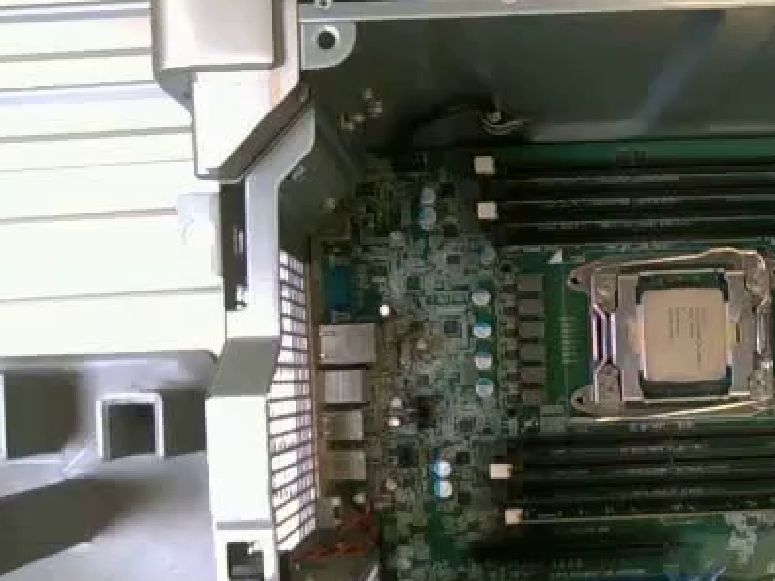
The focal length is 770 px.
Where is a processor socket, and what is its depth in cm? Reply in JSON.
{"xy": [680, 321], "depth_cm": 35.2}
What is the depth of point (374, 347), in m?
0.33
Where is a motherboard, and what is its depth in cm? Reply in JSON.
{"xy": [662, 384], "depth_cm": 35.5}
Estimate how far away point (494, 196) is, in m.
0.35
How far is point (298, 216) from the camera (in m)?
0.27
